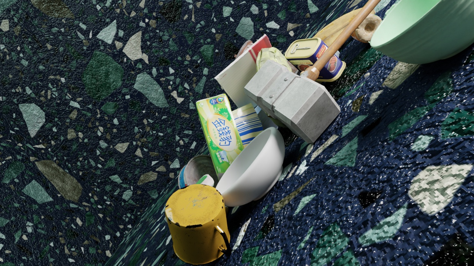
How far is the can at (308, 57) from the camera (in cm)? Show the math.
Endpoints: (294, 41), (337, 79)
True size ≈ 13.3 cm
Apparent size = √((337 - 294)² + (79 - 41)²) = 57 px
Focal length ≈ 340 px
Depth = focal length × true size / apparent size = 340 × 13.3 / 57 = 79.3 cm
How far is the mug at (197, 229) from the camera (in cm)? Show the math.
Endpoints: (197, 184), (197, 264)
True size ≈ 13.4 cm
Apparent size = 264 - 184 = 80 px
Depth = focal length × true size / apparent size = 340 × 13.4 / 80 = 57.0 cm
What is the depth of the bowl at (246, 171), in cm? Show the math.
Endpoints: (283, 139), (224, 203)
True size ≈ 16.5 cm
Apparent size = √((283 - 224)² + (203 - 139)²) = 87 px
Depth = focal length × true size / apparent size = 340 × 16.5 / 87 = 64.5 cm
